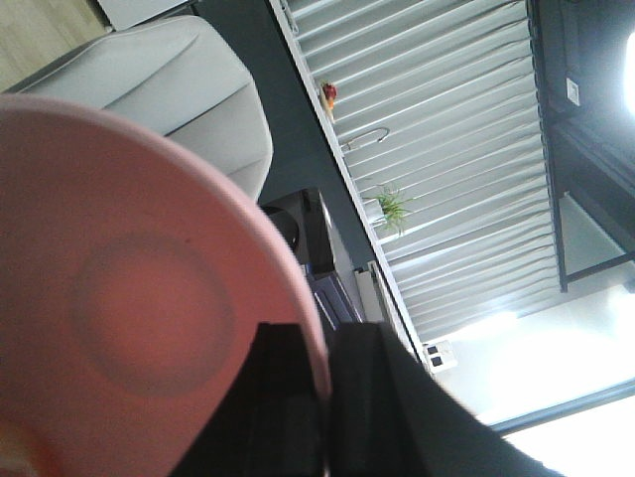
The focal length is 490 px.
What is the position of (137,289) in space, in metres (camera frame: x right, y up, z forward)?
(-0.060, -0.021, 0.165)

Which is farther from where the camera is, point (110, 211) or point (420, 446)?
point (110, 211)

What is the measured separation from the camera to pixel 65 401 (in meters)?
0.170

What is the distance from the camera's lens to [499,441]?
0.243 feet

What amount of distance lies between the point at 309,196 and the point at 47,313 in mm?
2078

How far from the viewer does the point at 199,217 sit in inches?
5.76

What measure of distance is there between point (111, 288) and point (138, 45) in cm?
80.2

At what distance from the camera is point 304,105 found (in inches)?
131.50

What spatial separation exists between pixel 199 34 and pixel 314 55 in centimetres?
288.9

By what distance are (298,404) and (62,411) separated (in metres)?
0.121

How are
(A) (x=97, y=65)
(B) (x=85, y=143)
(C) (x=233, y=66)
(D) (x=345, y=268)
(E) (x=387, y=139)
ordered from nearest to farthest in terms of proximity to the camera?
(B) (x=85, y=143), (A) (x=97, y=65), (C) (x=233, y=66), (D) (x=345, y=268), (E) (x=387, y=139)

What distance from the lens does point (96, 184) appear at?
0.479 ft

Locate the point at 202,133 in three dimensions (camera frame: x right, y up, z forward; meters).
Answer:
(-0.240, 0.200, 1.052)

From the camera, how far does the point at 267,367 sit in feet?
0.327

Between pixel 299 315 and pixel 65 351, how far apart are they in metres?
0.106

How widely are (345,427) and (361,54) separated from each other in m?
3.847

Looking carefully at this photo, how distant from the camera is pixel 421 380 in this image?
0.088 metres

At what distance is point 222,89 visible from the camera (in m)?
1.035

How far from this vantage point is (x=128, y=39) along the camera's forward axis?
837 mm

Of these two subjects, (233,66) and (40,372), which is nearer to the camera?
(40,372)

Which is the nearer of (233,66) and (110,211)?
(110,211)

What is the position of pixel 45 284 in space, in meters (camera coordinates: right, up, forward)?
(-0.090, -0.019, 0.164)

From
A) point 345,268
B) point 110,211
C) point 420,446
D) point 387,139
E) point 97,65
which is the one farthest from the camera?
point 387,139
